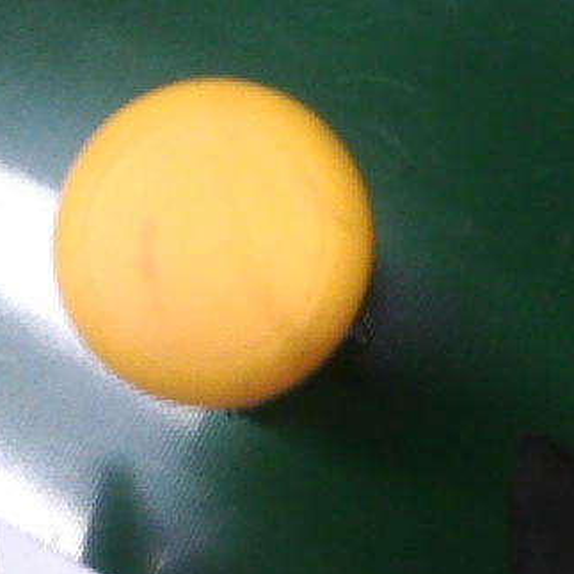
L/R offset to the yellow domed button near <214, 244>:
Left 0.6 cm
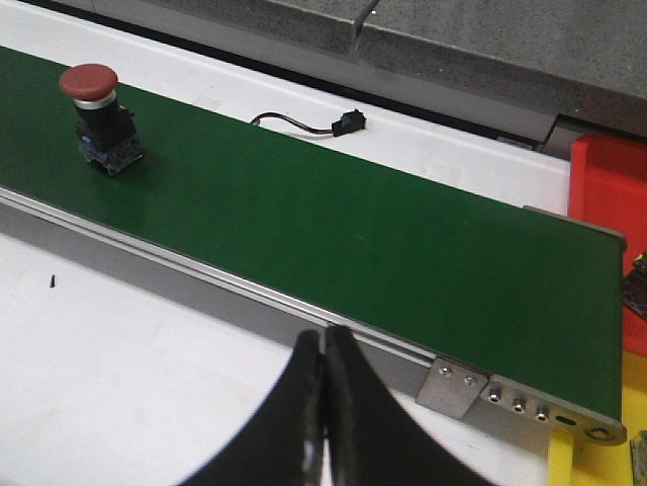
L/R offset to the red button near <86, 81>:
Left 16.0 cm
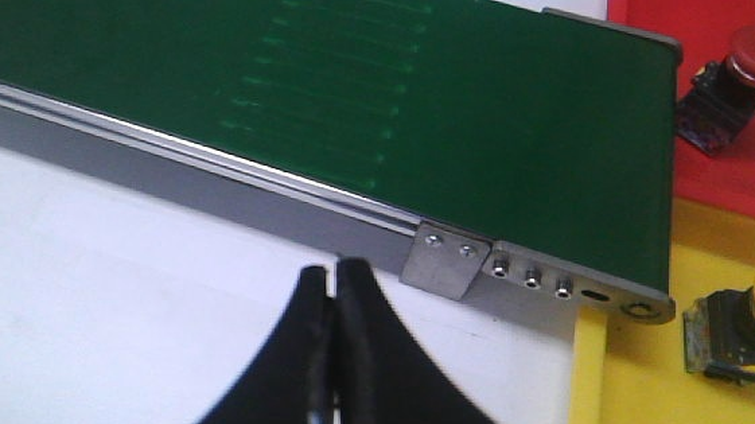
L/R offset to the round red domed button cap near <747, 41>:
Right 22.1 cm
